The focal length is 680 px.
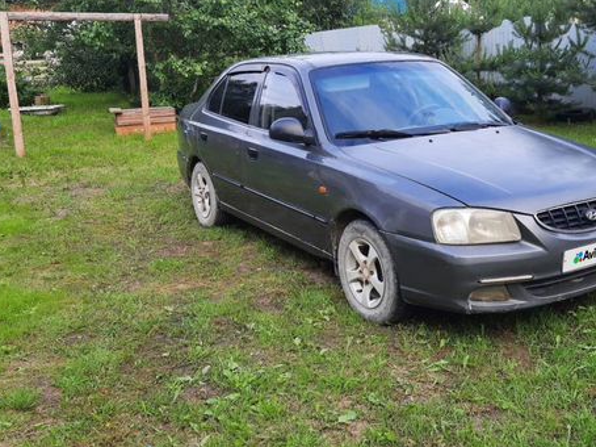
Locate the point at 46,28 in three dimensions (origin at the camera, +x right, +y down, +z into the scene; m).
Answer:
(-6.05, -4.71, 16.52)

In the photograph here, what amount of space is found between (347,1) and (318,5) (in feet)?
3.71

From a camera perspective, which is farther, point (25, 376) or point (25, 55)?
point (25, 55)

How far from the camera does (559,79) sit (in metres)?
11.0

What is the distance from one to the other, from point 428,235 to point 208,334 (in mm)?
1432

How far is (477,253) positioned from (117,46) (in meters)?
12.7

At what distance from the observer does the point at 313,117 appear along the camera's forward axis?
4.49m

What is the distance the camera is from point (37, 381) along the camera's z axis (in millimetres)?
3589

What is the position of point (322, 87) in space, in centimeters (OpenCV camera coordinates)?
(17, -94, 464)

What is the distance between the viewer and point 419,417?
2967 mm

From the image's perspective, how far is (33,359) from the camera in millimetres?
3833

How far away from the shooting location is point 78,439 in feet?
9.97

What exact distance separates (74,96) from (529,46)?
14.8 m

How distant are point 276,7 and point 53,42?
19.4 ft

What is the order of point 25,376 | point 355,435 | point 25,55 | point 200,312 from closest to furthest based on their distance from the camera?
point 355,435, point 25,376, point 200,312, point 25,55

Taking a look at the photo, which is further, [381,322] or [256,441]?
[381,322]

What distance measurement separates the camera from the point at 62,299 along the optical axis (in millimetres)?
4708

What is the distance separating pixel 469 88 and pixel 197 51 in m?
10.7

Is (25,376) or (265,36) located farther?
(265,36)

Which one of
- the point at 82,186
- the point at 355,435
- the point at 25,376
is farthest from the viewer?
the point at 82,186

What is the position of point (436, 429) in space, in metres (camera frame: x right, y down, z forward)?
(0.59, 0.87, 2.89)

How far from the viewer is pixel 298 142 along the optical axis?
14.8ft

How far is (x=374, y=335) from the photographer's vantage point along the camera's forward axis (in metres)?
3.78
